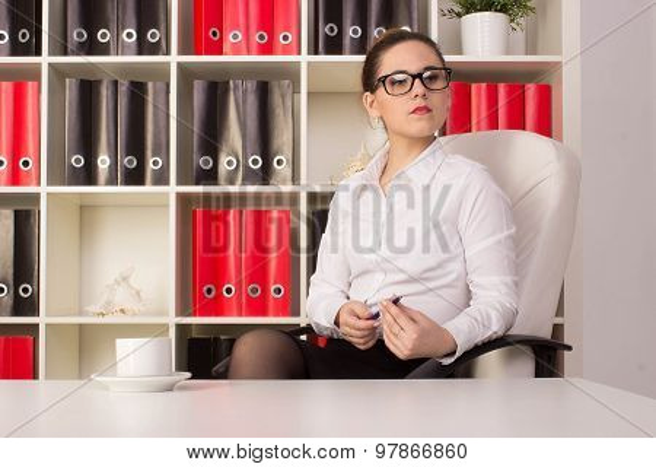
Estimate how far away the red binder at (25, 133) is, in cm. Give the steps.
Endpoints: (27, 80), (27, 186)
Physical size ~ 31.6 cm
Size in pixels = 186 - 80 = 106 px
Focal length ~ 850 px
Distance = focal length * physical size / size in pixels = 850 * 31.6 / 106 = 253.4 cm
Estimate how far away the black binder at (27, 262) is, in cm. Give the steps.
Endpoints: (26, 209), (26, 316)
Physical size ~ 32.3 cm
Size in pixels = 316 - 209 = 107 px
Distance = focal length * physical size / size in pixels = 850 * 32.3 / 107 = 256.6 cm
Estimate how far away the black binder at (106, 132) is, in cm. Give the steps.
Endpoints: (105, 79), (105, 185)
Physical size ~ 32.1 cm
Size in pixels = 185 - 79 = 106 px
Distance = focal length * physical size / size in pixels = 850 * 32.1 / 106 = 257.4 cm
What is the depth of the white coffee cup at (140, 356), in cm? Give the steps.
Endpoints: (115, 356), (172, 356)
Physical size ~ 6.9 cm
Size in pixels = 172 - 115 = 57 px
Distance = focal length * physical size / size in pixels = 850 * 6.9 / 57 = 102.9 cm
